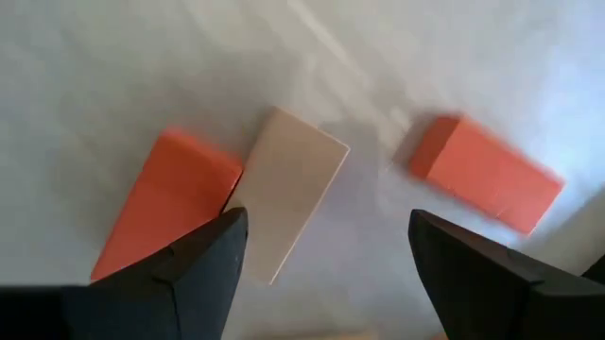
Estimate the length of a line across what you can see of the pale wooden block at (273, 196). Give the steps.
Physical size ≈ 2.9 cm
Endpoints: (240, 178), (309, 216)
Size in the image = √((309 - 240)² + (216 - 178)²) = 79 px
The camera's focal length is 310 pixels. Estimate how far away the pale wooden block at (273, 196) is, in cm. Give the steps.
Depth = focal length × physical size / size in the image = 310 × 2.9 / 79 = 11.4 cm
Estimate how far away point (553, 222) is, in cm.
14.8
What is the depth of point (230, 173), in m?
0.107
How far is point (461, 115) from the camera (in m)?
0.129
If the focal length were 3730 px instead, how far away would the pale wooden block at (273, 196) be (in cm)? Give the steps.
Depth = focal length × physical size / size in the image = 3730 × 2.9 / 79 = 136.9 cm
